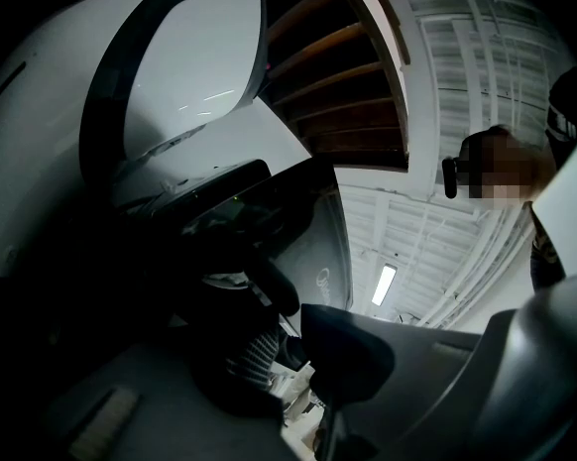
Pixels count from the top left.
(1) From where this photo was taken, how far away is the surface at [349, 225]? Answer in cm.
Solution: Roughly 250.1 cm.
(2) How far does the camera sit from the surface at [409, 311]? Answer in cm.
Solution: Roughly 232.5 cm.
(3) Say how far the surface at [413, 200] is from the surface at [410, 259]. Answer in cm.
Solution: Roughly 103.5 cm.
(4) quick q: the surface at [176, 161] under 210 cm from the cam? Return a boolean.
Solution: True
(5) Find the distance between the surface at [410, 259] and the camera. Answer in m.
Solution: Roughly 1.765 m.
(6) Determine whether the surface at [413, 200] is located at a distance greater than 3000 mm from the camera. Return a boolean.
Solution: False
